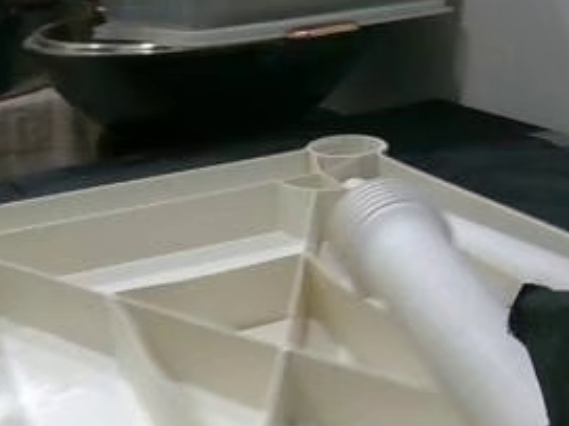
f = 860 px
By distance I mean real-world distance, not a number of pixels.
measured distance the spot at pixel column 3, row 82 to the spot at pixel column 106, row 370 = 30.6 inches
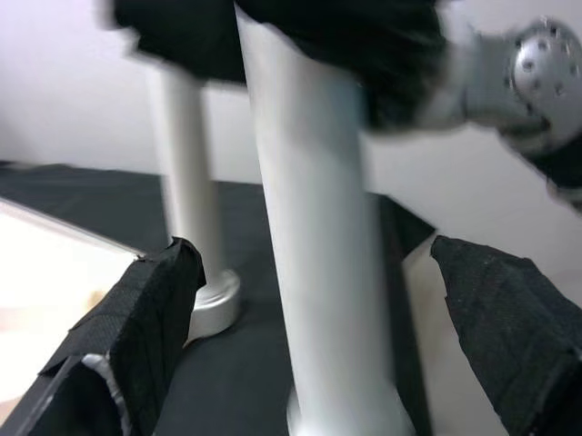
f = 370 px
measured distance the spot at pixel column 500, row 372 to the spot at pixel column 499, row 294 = 0.6 inches
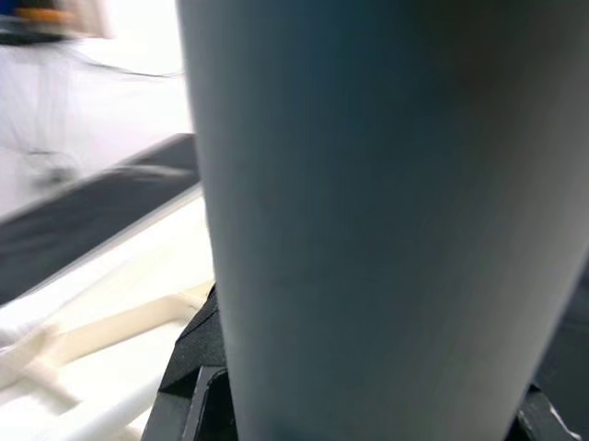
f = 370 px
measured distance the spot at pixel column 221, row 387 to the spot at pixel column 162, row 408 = 0.4 inches
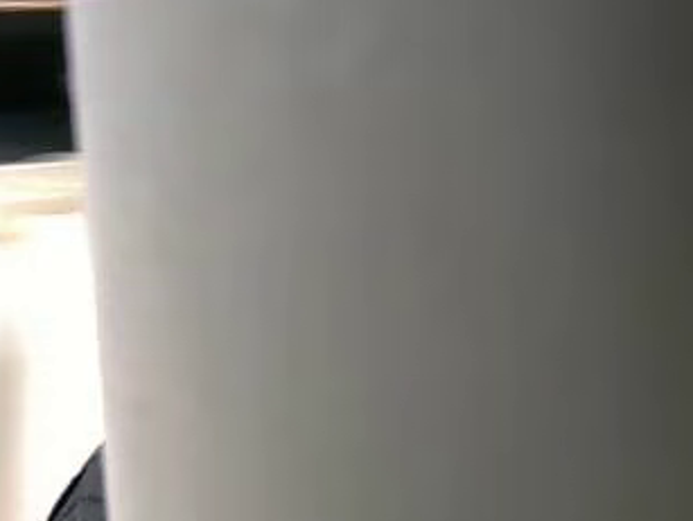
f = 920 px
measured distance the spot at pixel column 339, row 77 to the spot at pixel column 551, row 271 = 0.6 inches
